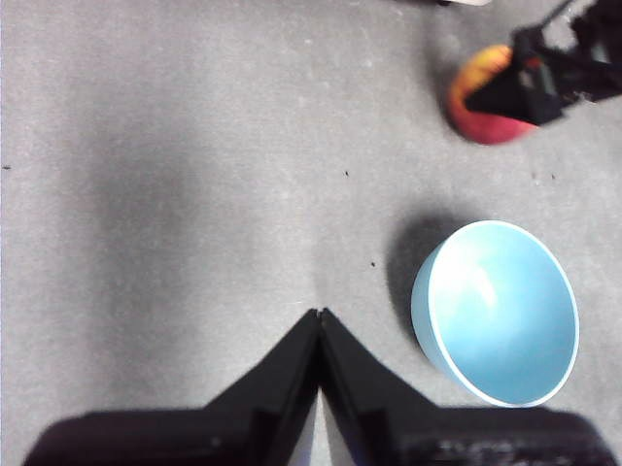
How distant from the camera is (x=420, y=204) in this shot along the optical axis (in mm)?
355

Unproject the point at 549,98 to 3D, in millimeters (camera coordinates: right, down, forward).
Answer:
(156, -92, 300)

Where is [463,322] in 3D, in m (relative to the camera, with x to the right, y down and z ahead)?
(0.111, 0.068, 0.339)

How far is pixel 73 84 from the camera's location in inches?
11.11

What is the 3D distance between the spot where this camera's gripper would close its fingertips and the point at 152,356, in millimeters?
169

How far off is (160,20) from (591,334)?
1.407ft

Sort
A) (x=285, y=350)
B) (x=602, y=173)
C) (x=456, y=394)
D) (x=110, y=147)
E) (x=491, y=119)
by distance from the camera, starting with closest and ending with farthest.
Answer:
(x=285, y=350)
(x=110, y=147)
(x=456, y=394)
(x=491, y=119)
(x=602, y=173)

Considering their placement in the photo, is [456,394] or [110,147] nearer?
[110,147]

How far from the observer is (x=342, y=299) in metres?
0.309

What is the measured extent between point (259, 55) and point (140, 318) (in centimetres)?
21.1

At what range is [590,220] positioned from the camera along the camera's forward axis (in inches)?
16.57

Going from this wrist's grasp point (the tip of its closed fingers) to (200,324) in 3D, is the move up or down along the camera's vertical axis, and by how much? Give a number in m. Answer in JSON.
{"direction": "down", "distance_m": 0.026}

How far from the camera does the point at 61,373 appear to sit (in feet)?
0.780

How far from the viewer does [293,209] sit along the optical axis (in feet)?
1.029

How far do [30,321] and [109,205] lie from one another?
0.077 m

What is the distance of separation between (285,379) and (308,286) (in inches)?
8.39

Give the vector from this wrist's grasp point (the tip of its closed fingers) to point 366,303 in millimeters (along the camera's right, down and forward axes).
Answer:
(34, 20, 192)

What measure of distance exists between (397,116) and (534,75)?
0.107 meters

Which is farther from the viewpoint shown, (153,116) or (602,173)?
(602,173)

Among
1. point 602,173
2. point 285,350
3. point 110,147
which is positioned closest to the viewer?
point 285,350

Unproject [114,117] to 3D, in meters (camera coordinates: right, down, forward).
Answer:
(-0.132, -0.075, 0.286)

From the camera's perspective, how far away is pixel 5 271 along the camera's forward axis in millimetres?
242

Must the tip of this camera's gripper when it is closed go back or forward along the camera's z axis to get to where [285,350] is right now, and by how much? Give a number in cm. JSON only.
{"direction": "back", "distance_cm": 2.1}

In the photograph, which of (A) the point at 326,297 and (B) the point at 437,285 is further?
(B) the point at 437,285

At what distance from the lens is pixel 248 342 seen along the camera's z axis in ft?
0.909

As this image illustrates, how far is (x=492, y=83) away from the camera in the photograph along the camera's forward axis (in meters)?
0.332

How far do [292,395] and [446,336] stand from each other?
0.269 m
